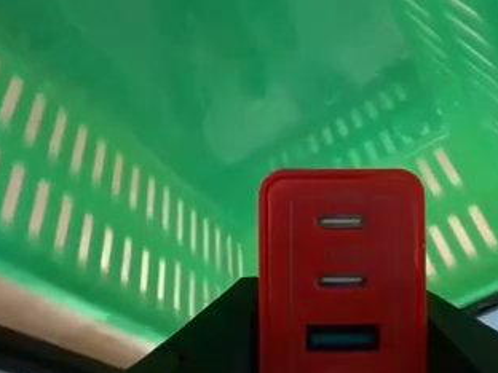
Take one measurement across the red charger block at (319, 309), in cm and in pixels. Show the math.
True size ≈ 2.6 cm
Endpoints: (260, 309), (425, 309)
Size in the image = 425 - 260 = 165 px
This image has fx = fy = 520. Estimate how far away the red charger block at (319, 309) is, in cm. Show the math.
Depth = focal length * true size / size in the image = 520 * 2.6 / 165 = 8.2 cm
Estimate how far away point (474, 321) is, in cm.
8.4
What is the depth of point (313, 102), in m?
0.16
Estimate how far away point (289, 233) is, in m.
0.08
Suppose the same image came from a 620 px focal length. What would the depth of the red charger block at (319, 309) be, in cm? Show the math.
Depth = focal length * true size / size in the image = 620 * 2.6 / 165 = 9.8 cm
